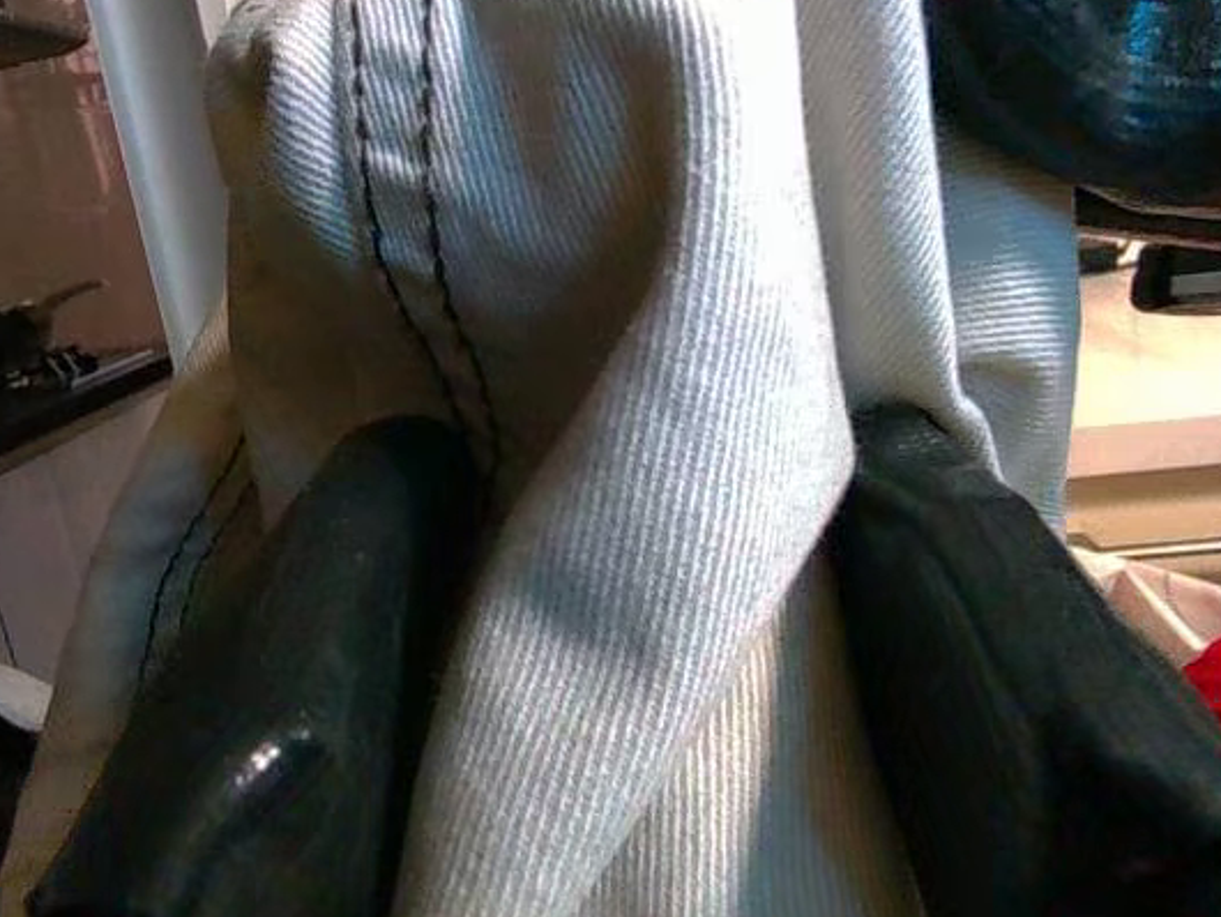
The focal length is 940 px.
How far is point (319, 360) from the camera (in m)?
0.093
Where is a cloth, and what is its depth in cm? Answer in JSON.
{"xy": [600, 185], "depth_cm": 7.5}
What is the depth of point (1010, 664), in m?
0.060
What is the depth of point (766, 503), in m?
0.067
